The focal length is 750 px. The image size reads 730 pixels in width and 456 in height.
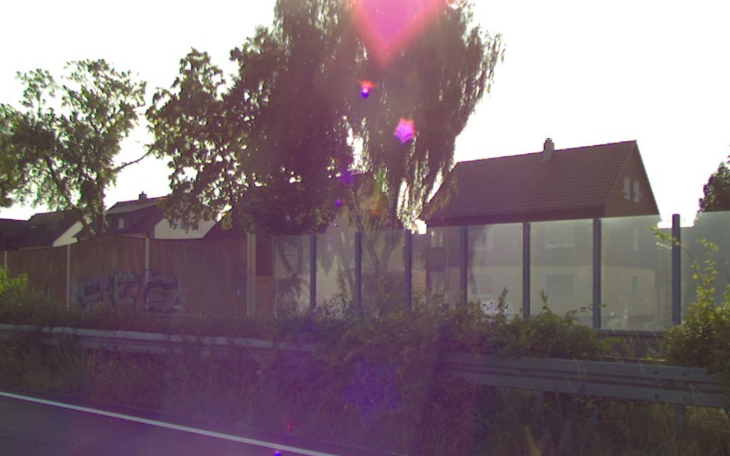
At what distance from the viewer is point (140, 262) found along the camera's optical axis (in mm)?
30651

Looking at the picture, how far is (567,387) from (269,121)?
26643 millimetres

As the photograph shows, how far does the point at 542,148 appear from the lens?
156 ft

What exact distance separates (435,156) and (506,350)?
21279 millimetres

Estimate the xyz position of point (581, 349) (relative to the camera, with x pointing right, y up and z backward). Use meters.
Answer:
(2.04, -1.13, -7.23)

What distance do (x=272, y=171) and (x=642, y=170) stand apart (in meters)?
24.0

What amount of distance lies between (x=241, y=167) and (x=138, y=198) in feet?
133

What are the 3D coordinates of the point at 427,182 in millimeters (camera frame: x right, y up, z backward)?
(2327, 1664, -28883)

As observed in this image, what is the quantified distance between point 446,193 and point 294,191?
6.45 metres

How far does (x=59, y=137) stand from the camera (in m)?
42.1

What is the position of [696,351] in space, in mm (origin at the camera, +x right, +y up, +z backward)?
(2743, -1005, -6415)

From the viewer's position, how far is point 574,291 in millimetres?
41909

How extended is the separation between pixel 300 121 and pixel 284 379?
69.5 feet

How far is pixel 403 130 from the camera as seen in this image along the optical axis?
26289mm

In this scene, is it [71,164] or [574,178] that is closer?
[71,164]

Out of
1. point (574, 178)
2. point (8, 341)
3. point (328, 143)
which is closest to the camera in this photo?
point (8, 341)

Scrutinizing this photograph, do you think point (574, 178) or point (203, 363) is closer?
point (203, 363)

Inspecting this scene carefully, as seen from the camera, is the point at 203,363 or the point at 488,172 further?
the point at 488,172

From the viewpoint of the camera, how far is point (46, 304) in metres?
12.9

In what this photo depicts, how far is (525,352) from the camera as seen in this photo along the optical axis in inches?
279

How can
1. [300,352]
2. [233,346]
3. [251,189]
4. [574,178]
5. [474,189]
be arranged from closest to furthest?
[300,352] < [233,346] < [251,189] < [574,178] < [474,189]

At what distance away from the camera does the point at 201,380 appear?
9.40 meters

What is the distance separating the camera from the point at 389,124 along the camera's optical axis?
28.6 m
